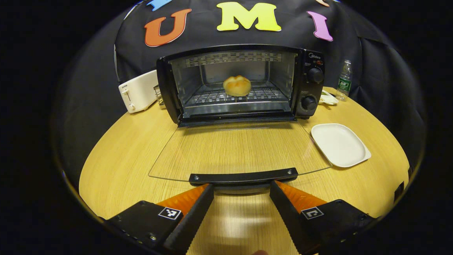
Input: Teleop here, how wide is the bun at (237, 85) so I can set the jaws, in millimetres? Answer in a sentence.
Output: From the image, the width of the bun at (237, 85) is estimated at 67 mm.
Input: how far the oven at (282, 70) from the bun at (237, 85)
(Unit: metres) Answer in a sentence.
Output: The Euclidean distance from the oven at (282, 70) to the bun at (237, 85) measures 0.126 m.
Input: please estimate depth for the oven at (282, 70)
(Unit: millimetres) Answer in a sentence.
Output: Looking through the camera, the oven at (282, 70) is about 275 mm away.
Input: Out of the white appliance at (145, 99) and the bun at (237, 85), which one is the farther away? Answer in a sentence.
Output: Of the two, the white appliance at (145, 99) and the bun at (237, 85), the farther is the white appliance.
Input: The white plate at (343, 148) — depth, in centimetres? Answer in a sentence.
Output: The white plate at (343, 148) has a depth from the camera of 21.1 cm.
